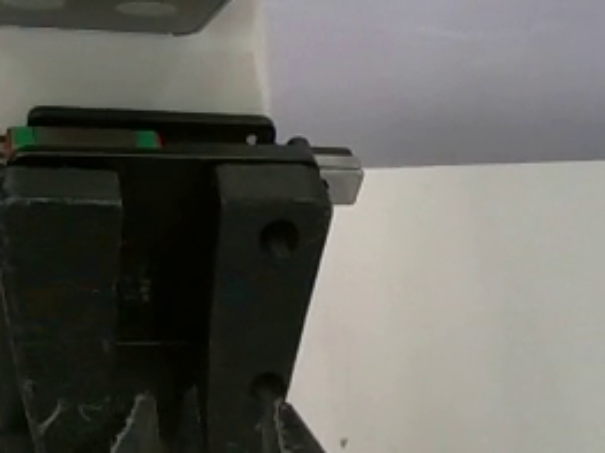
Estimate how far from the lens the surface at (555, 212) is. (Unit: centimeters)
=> I'd estimate 66.7 centimeters.
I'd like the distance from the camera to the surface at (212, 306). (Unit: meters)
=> It's roughly 0.172 meters from the lens.
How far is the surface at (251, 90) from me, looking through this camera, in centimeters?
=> Maybe 18.2 centimeters.
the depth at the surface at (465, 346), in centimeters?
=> 58.0 centimeters or so.
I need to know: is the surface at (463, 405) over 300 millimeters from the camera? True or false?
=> True.
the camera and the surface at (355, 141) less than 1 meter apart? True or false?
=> True.
